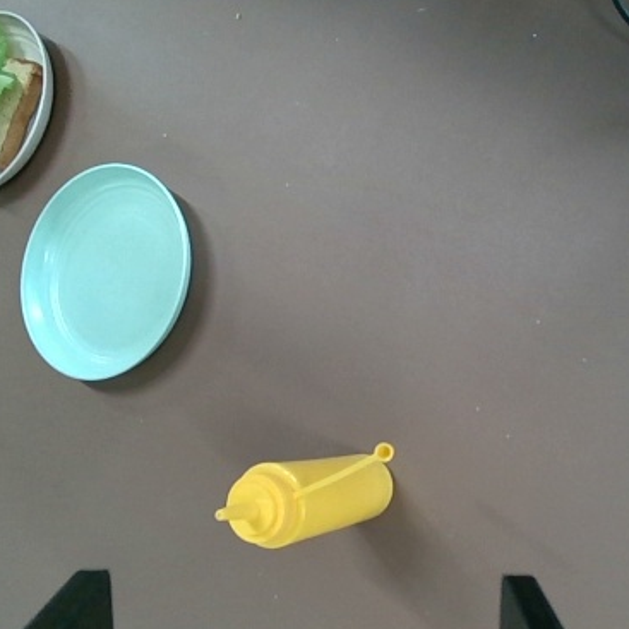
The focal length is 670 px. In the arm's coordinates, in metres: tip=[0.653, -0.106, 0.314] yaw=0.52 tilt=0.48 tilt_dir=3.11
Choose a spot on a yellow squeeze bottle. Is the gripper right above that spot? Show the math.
Yellow squeeze bottle: at (285, 503)
Where the gripper would land: (526, 488)
Gap right in the picture ≈ -0.103 m
Gap up in the picture ≈ 0.001 m
Picture right, in the arm's axes = (cos(yaw), sin(yaw)) = (cos(0.52), sin(0.52)) = (0.868, 0.497)
Picture up, in the arm's axes = (-sin(yaw), cos(yaw)) = (-0.497, 0.868)
Move = gap right × picture right + gap up × picture up = -0.103 × (0.868, 0.497) + 0.001 × (-0.497, 0.868) = (-0.090, -0.050) m
New position = tip + move = (0.653, -0.106) + (-0.090, -0.050) = (0.563, -0.156) m
Length of the move = √((-0.090)² + (-0.050)²) = 0.103 m
Lined up (within 0.02 m)? 0.103 ≥ 0.02, so no
